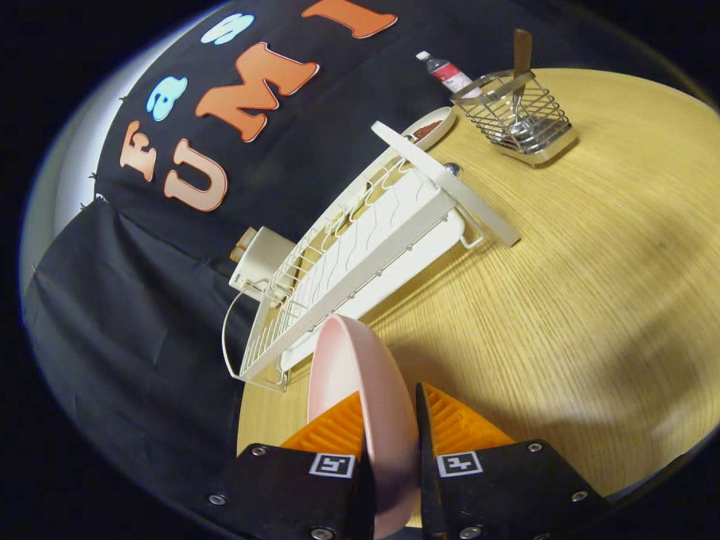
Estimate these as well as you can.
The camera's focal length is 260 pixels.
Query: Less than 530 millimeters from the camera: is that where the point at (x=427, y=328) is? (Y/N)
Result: Y
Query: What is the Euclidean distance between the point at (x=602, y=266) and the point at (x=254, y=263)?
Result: 635 millimeters
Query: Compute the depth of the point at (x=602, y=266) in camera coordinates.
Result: 113 millimeters
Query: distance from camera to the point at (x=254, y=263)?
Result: 596 millimeters
